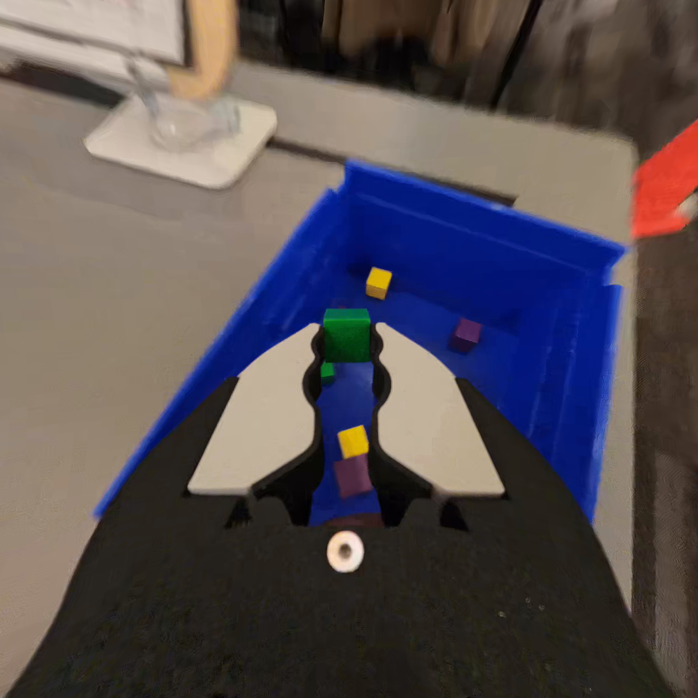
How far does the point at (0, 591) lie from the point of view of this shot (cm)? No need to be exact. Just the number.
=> 21
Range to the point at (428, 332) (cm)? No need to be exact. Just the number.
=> 29
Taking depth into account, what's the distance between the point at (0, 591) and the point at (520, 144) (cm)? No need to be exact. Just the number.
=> 69
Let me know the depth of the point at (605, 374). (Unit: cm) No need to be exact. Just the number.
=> 17
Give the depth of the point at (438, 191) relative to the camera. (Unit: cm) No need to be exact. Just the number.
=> 22
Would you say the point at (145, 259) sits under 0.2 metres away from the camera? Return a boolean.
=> false
